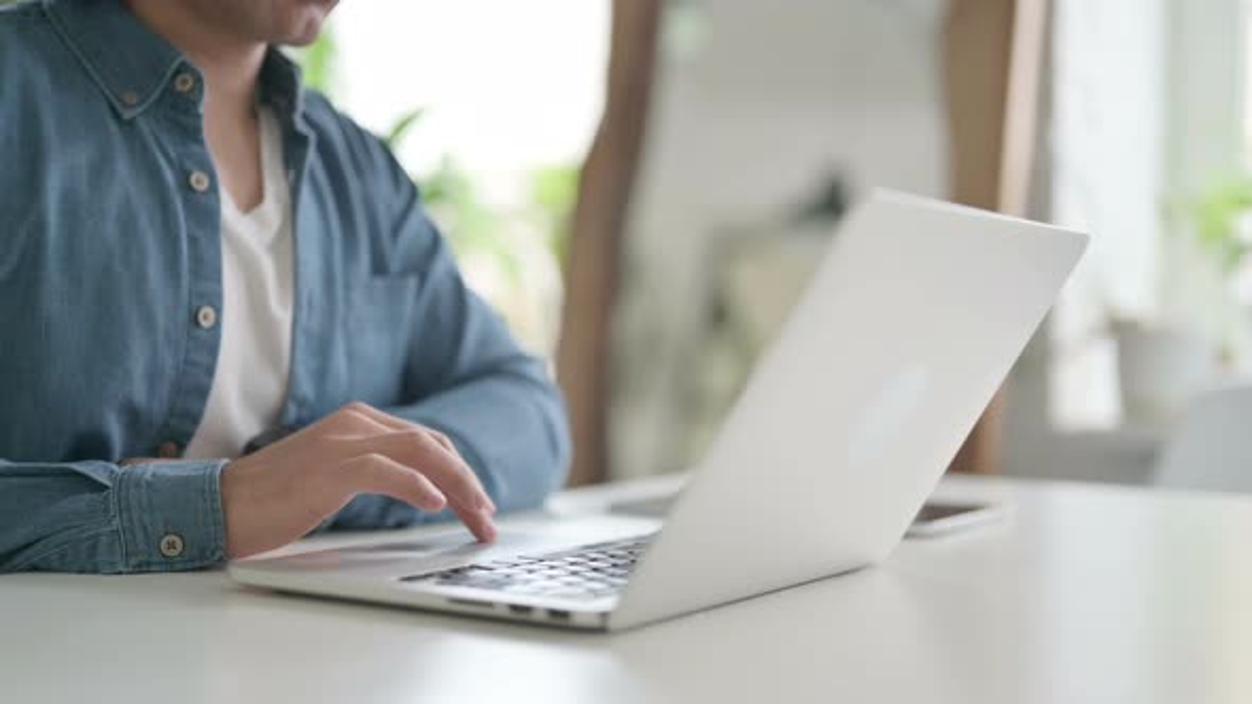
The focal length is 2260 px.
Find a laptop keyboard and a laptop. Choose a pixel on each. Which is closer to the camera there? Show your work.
Laptop keyboard: pixel (550, 571), depth ~ 105.8 cm
Laptop: pixel (771, 446), depth ~ 94.9 cm
Compare the depths: 94.9 < 105.8
Answer: laptop
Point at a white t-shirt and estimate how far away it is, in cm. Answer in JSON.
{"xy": [253, 312], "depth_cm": 139.3}
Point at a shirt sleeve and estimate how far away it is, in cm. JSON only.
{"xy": [465, 378], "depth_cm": 152.3}
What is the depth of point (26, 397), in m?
1.26
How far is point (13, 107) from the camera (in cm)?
128.5
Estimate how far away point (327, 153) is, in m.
1.50
